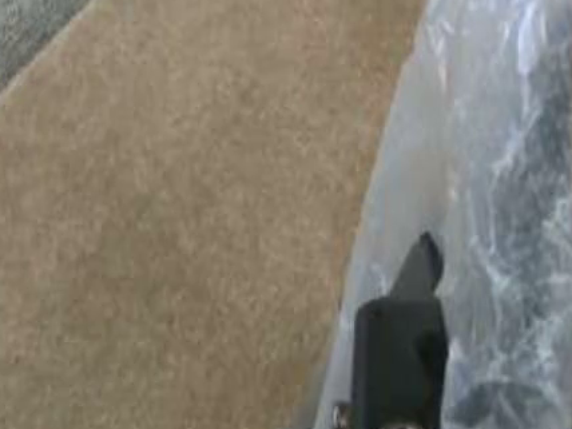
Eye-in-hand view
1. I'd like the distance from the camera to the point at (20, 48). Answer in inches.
21.1 inches
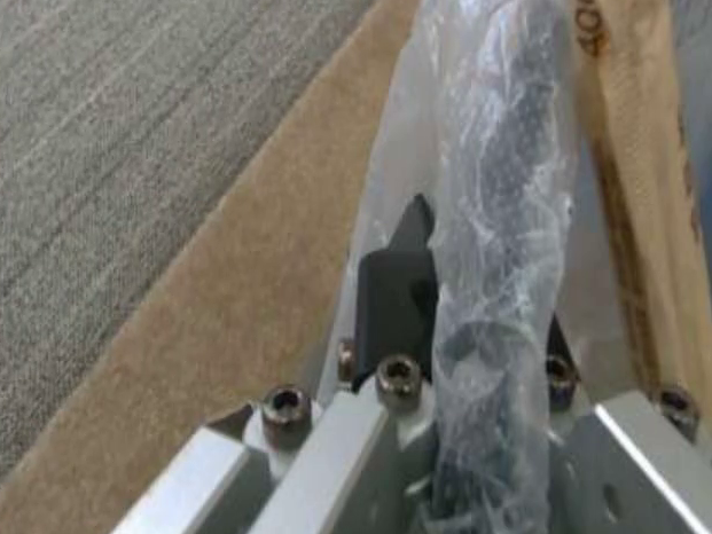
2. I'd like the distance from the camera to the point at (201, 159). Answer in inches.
20.3 inches
